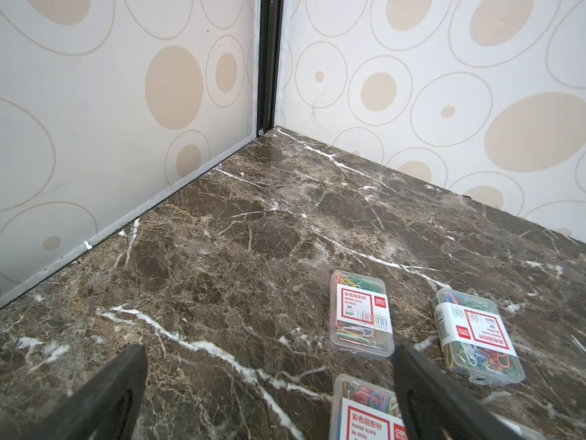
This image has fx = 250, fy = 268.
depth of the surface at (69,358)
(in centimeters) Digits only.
18.4
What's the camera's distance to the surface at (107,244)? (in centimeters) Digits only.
26.2
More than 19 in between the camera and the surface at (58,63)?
No
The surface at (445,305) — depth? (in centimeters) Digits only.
25.2
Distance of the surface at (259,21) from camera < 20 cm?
No
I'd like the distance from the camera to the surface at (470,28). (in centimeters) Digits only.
35.9
